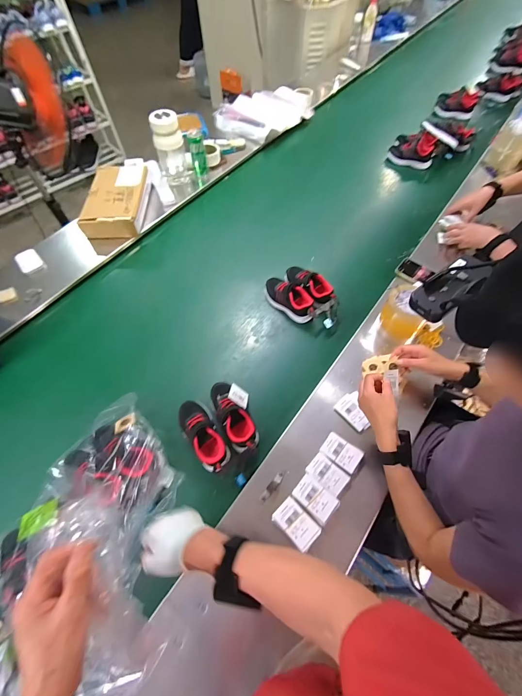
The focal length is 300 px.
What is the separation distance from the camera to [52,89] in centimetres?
110.8

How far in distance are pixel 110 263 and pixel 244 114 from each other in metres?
0.827

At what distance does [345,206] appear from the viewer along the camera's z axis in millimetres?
1118

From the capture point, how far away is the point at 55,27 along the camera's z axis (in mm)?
1443

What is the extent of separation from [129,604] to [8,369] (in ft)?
2.199

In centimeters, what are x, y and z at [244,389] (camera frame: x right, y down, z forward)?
(-4.1, 10.5, 76.1)

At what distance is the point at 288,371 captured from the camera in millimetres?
781

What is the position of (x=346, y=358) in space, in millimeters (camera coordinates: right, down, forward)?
(218, 27, 762)

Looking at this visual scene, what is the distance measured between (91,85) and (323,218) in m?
1.701

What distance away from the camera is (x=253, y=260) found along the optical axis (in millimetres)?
1168

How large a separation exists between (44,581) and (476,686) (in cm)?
36.7

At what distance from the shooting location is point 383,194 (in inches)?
43.19

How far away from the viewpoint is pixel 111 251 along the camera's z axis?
3.100 feet

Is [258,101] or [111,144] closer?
[258,101]

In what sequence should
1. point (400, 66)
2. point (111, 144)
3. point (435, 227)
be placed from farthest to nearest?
point (111, 144), point (400, 66), point (435, 227)

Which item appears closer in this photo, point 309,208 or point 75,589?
point 75,589

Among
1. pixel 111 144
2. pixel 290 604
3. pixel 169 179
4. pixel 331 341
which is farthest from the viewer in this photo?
pixel 111 144

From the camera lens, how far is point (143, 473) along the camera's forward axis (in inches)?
23.47

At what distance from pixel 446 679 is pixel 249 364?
2.134 feet

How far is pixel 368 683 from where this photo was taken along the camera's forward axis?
0.218m

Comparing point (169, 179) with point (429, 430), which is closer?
point (429, 430)

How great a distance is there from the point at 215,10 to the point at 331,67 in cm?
96.9

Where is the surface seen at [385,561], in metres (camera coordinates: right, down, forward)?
(0.306, 0.525, 0.737)
